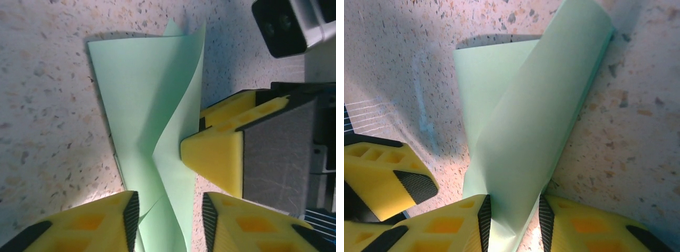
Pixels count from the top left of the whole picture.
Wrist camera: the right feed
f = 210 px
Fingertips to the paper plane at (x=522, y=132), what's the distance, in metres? 0.036 metres
